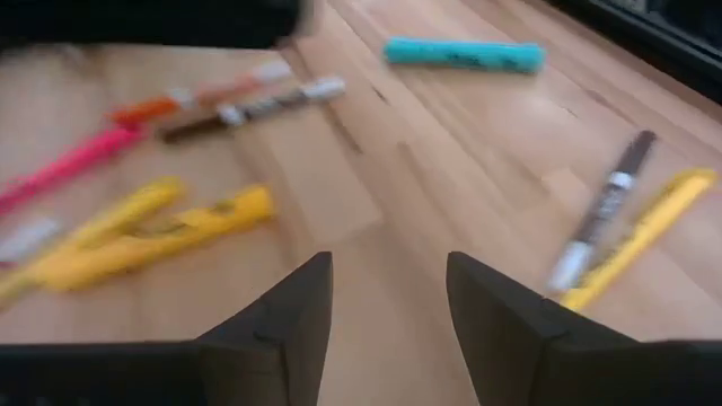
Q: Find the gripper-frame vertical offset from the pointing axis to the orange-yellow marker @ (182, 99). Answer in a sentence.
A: Move the gripper 34 mm up.
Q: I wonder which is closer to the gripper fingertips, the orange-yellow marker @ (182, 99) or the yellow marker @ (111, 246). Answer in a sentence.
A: The closer one is the yellow marker.
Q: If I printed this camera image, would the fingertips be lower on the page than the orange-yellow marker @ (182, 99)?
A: Yes.
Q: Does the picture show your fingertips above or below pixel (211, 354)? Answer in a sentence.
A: The fingertips appear above pixel (211, 354) in the picture.
